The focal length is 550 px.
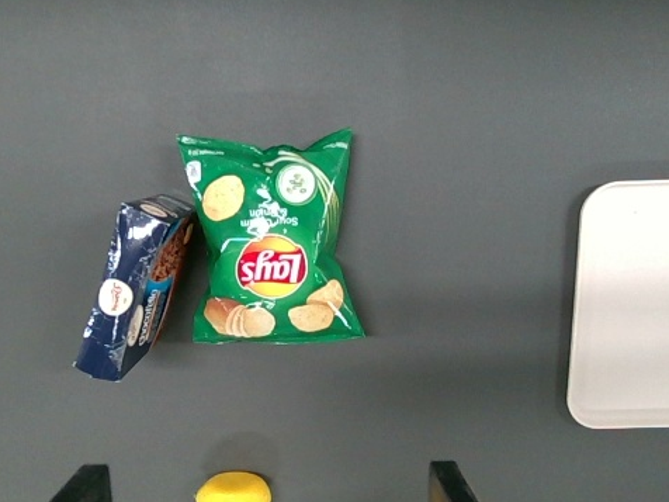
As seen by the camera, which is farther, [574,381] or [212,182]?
[574,381]

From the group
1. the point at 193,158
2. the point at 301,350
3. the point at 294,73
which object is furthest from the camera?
the point at 301,350

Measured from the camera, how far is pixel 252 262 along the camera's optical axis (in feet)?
1.62

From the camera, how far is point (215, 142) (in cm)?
49.3

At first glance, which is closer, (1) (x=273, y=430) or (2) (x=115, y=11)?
(2) (x=115, y=11)

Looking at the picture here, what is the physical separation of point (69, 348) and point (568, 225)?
0.53m

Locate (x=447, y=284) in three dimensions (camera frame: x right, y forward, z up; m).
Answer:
(0.115, 0.562, -0.035)

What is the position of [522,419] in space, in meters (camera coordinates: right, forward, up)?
(0.203, 0.589, -0.183)

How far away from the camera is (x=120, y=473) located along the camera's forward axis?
58.6 centimetres

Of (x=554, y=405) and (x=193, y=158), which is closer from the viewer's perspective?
(x=193, y=158)

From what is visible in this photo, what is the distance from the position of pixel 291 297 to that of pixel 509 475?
32.8cm

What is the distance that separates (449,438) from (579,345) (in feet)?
0.55

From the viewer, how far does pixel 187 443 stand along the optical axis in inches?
22.85

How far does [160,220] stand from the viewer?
0.45m

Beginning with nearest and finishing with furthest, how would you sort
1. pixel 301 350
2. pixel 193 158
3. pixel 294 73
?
pixel 193 158, pixel 294 73, pixel 301 350

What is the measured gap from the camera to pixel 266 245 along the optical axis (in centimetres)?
49.3

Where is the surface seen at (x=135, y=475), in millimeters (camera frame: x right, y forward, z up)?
(-223, 583, -252)

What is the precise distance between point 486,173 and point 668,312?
241 mm

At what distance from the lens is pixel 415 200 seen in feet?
1.79

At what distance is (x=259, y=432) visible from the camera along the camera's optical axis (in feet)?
1.90

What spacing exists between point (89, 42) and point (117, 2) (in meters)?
0.04

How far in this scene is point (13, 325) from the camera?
54.9cm

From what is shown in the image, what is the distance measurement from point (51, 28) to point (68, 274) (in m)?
0.23
